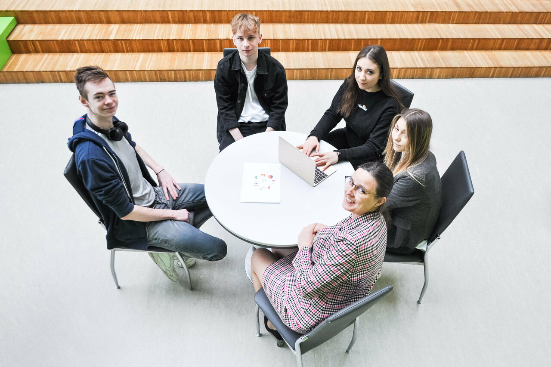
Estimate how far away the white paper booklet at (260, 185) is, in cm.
219.7
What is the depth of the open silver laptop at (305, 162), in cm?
218.9
